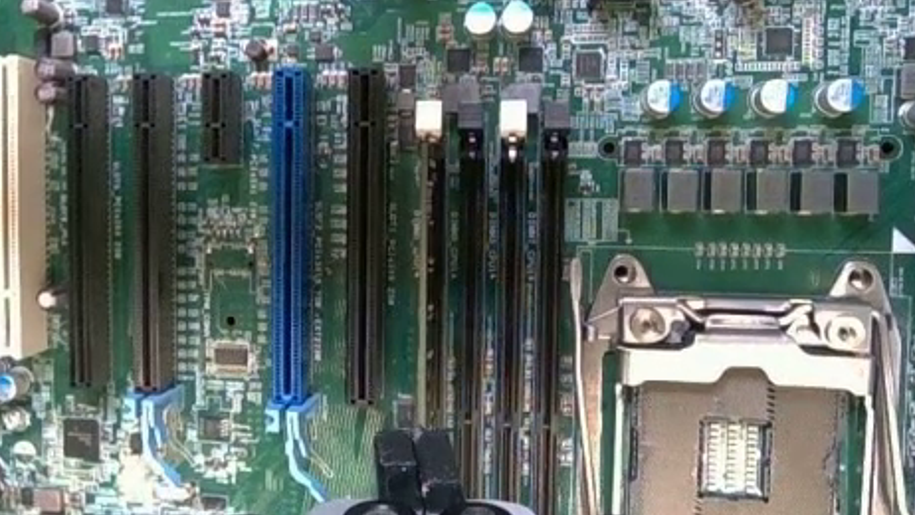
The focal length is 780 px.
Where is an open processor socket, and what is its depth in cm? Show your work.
Position in the image: (737, 430)
Opposite edges: (581, 431), (899, 440)
Span in the image = √((899 - 581)² + (440 - 431)²) = 318 px
Real span ≈ 7.5 cm
Depth = focal length · real span / span in the image = 780 · 7.5 / 318 = 18.4 cm
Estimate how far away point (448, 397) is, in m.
0.21
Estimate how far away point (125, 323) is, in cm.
22.8
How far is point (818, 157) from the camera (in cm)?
19.2
